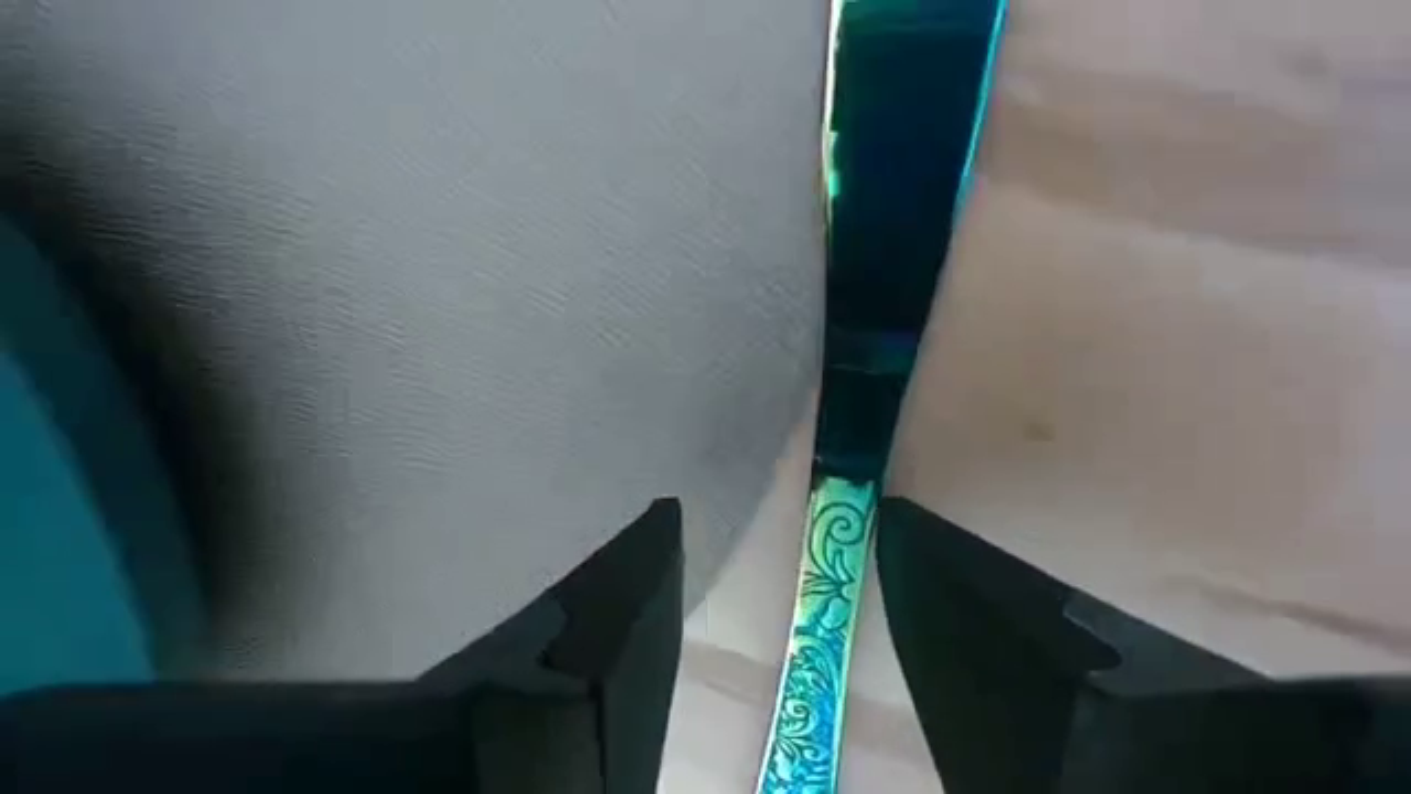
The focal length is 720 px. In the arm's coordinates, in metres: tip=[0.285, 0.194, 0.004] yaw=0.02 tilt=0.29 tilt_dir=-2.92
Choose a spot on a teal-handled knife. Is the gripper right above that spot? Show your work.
Teal-handled knife: at (849, 466)
Going straight down, the gripper lands at: (793, 487)
Error right in the picture ≈ 0.008 m
Error up in the picture ≈ 0.005 m
Picture right, in the arm's axes = (cos(yaw), sin(yaw)) = (cos(0.02), sin(0.02)) = (1.000, 0.020)
Picture up, in the arm's axes = (-sin(yaw), cos(yaw)) = (-0.020, 1.000)
Move = error right * picture right + error up * picture up = 0.008 * (1.000, 0.020) + 0.005 * (-0.020, 1.000) = (0.008, 0.005) m
Target = tip + move = (0.285, 0.194) + (0.008, 0.005) = (0.293, 0.199) m
Distance to move = sqrt(0.008^2 + 0.005^2) = 0.009 m
Lined up (within 0.02 m)? 0.009 < 0.02, so yes
